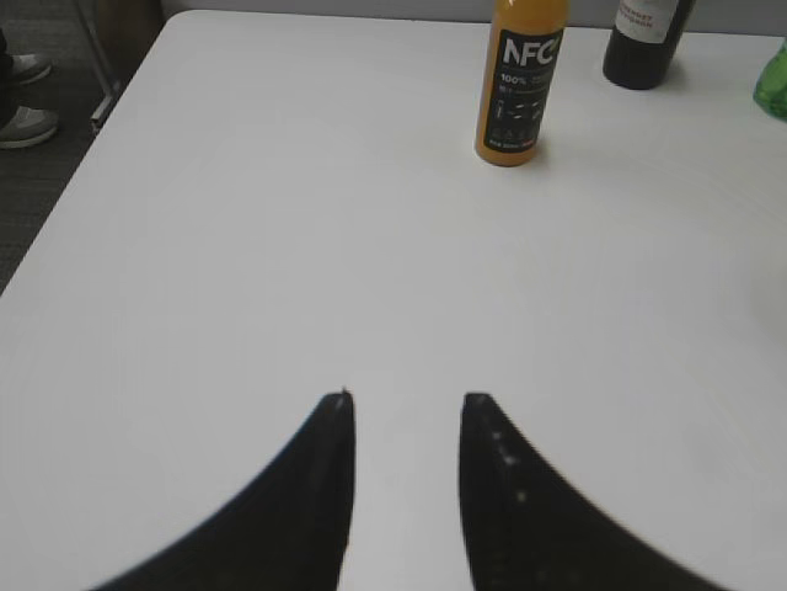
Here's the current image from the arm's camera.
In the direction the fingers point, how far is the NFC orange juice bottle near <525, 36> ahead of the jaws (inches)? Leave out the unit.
14.0
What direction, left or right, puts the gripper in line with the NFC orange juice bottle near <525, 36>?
right
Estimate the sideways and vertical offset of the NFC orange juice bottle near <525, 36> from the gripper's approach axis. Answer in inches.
right 3.4; up 3.2
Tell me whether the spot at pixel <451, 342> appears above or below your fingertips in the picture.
above
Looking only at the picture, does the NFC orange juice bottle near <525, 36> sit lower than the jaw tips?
no
